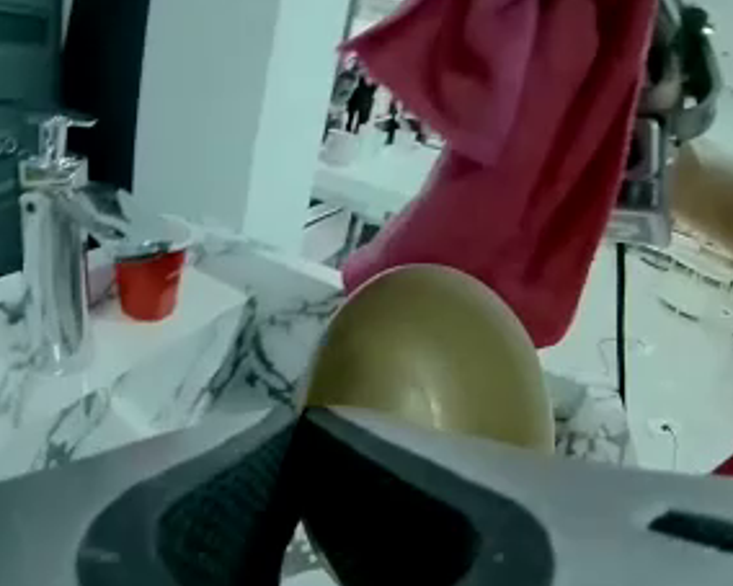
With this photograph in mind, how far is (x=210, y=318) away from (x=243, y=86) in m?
0.313

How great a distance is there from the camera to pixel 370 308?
0.143 meters

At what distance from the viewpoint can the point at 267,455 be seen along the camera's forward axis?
9.2cm

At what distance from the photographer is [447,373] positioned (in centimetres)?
16.3

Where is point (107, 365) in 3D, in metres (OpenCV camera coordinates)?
(-0.183, 0.059, 0.245)

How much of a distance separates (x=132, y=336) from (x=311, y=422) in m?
0.243

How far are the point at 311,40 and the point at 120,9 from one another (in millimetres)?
456

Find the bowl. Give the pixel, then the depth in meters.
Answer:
(440, 362), 0.162 meters

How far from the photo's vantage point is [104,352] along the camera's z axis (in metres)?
0.254

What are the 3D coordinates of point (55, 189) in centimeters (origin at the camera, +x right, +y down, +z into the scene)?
(-16.7, -5.1, 16.4)

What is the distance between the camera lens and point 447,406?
165mm

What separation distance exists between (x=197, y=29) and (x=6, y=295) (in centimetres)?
43.7

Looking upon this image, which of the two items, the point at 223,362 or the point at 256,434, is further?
the point at 223,362

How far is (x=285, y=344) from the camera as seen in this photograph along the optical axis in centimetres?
41.1

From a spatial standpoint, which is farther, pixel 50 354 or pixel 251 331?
pixel 251 331

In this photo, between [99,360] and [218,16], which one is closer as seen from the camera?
[99,360]

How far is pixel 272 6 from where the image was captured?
1.273 feet

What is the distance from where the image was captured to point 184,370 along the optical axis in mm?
321
